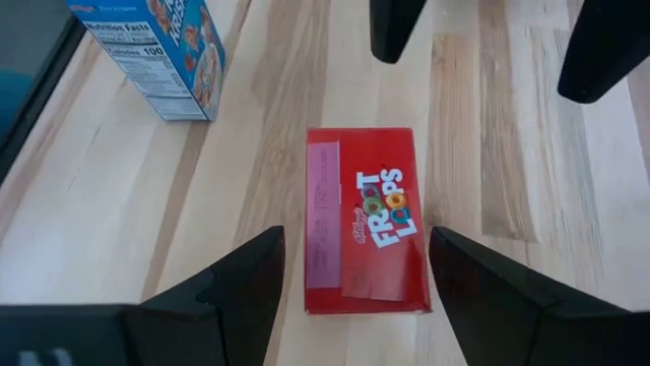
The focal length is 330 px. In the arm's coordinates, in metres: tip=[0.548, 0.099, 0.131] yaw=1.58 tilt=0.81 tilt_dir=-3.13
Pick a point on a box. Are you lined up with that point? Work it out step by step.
Box: at (156, 35)
Where the gripper would land if it went straight down: (360, 246)
Offset right in the picture ≈ -0.111 m
Offset up in the picture ≈ 0.128 m
Picture right, in the arm's axes = (cos(yaw), sin(yaw)) = (cos(1.58), sin(1.58)) = (-0.009, 1.000)
Picture up, in the arm's axes = (-sin(yaw), cos(yaw)) = (-1.000, -0.009)
Move = offset right × picture right + offset up × picture up = -0.111 × (-0.009, 1.000) + 0.128 × (-1.000, -0.009) = (-0.127, -0.112) m
New position = tip + move = (0.548, 0.099) + (-0.127, -0.112) = (0.421, -0.013) m
Distance to move = √((-0.127)² + (-0.112)²) = 0.169 m
Lined up (within 0.02 m)? 0.169 ≥ 0.02, so no
